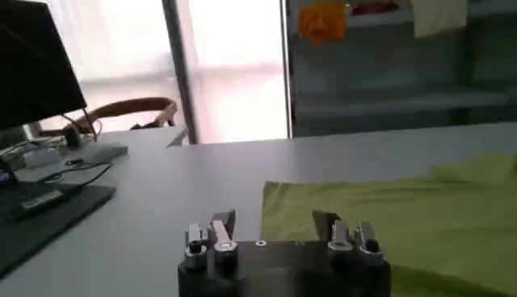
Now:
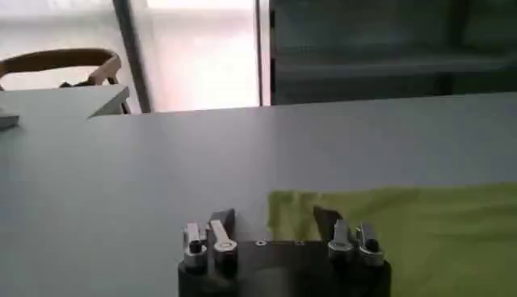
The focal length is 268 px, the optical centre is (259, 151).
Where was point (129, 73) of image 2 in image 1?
[182, 114]
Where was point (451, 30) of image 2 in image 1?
[460, 71]
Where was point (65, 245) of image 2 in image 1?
[167, 204]
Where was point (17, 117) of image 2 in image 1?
[126, 148]
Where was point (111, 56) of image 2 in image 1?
[170, 102]
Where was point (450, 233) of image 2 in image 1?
[355, 201]
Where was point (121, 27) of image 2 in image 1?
[178, 79]
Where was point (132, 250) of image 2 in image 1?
[198, 206]
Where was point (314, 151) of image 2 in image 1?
[300, 165]
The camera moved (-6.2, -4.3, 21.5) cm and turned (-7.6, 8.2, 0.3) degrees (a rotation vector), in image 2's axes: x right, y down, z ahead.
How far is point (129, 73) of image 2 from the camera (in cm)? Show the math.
Same point in image 1: (182, 114)
Lens distortion: small
Corrected for the turn = (182, 114) rotated by (7.6, -8.2, -0.3) degrees = (135, 74)
Disparity in x = 135 − 129 = 6 px, too small to triangulate
Depth by eye ≈ 154.2 cm
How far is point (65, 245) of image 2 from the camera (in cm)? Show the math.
Same point in image 1: (167, 204)
Lens distortion: small
Corrected for the turn = (167, 204) rotated by (7.6, -8.2, -0.3) degrees = (124, 170)
Disparity in y = 170 − 245 = -75 px
Pixels from centre = 170 − 151 = 19 px
Depth = (focal length × move down − pixels from centre × move ahead) ÷ disparity = (268 × (-4.3) − 19 × 21.5) ÷ (-75) = (-1152.4 − 408.5) ÷ (-75) = -1560.9 ÷ (-75) = 20.8 cm
